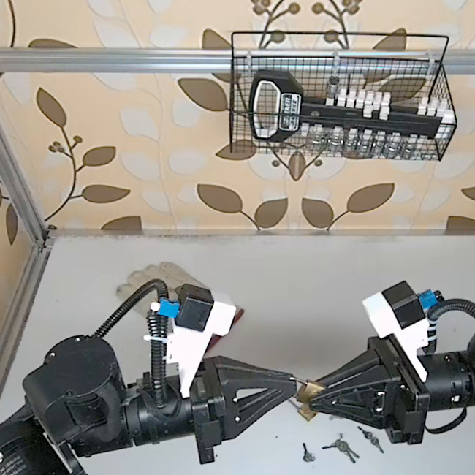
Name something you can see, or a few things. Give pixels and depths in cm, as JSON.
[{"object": "black padlock loose keys", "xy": [343, 446], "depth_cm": 90.8}]
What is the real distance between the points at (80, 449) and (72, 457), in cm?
2.4
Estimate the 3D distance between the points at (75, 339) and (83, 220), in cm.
88.4
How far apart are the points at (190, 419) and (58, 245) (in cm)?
89.0
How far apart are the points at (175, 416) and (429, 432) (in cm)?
28.5
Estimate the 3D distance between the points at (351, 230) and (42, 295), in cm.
70.3
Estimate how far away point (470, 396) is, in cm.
52.1
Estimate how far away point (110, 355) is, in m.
0.421
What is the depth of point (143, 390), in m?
0.479
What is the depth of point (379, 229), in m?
1.261
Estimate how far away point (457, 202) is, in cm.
120.4
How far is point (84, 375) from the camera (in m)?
0.410
